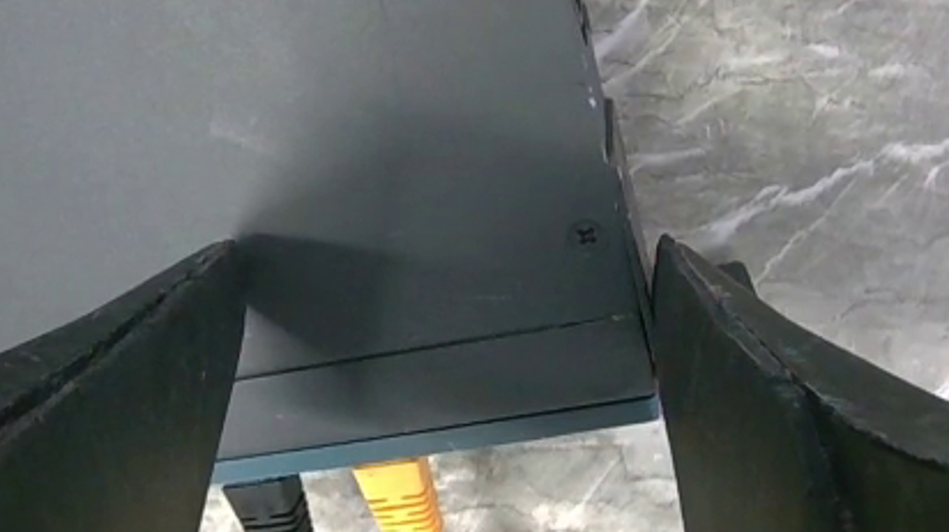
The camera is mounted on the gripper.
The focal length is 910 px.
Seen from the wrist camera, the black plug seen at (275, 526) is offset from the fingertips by 3.4 cm left.
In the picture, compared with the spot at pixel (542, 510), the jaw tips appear higher.
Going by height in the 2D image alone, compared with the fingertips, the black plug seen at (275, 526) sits lower.
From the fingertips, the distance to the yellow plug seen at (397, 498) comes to 5.7 cm.
